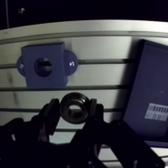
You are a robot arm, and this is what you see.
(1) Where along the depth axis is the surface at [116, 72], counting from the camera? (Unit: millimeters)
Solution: From the viewpoint of this photo, the surface at [116, 72] is 307 mm away.
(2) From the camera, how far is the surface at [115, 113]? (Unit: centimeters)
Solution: The surface at [115, 113] lies at roughly 34.0 cm from the camera.
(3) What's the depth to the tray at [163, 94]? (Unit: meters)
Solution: The estimated depth of the tray at [163, 94] from the camera is 0.307 m.
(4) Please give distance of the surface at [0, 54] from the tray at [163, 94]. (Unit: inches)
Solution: Taking depth into account, the surface at [0, 54] and the tray at [163, 94] are 13.1 in apart.
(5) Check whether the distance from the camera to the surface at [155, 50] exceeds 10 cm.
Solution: Yes
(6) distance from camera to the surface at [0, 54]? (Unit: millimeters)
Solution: In camera coordinates, the surface at [0, 54] has a depth of 315 mm.
